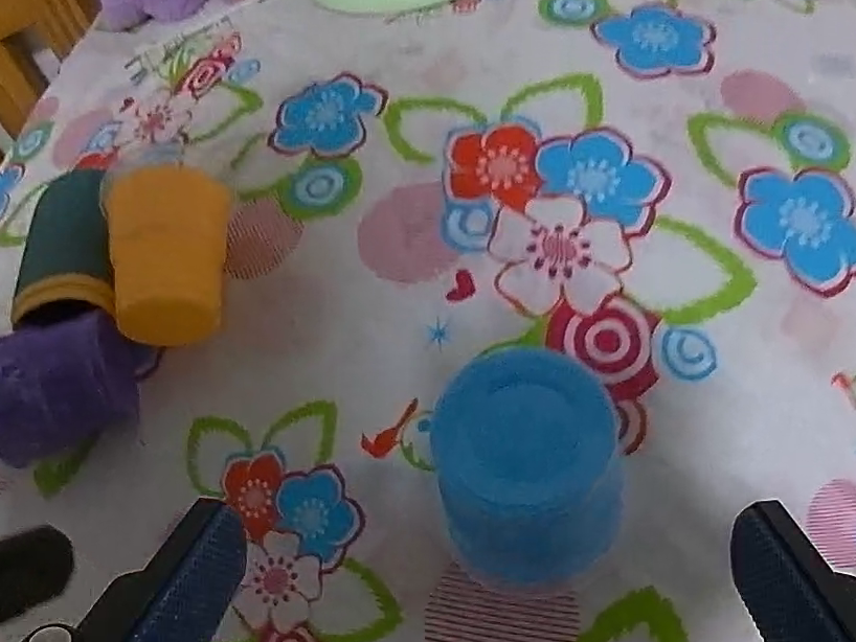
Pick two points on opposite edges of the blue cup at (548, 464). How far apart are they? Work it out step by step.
Physical span ≈ 5.2 cm
Edge pixels: (435, 479), (621, 456)
Span in the image = √((621 - 435)² + (479 - 456)²) = 187 px
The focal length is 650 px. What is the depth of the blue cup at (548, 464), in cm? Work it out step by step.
Depth = focal length × physical span / span in the image = 650 × 5.2 / 187 = 18.1 cm
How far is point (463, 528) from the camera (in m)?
0.195
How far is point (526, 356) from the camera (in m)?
0.189
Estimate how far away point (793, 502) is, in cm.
23.2
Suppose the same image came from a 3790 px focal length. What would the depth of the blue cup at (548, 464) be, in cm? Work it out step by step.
Depth = focal length × physical span / span in the image = 3790 × 5.2 / 187 = 105.4 cm
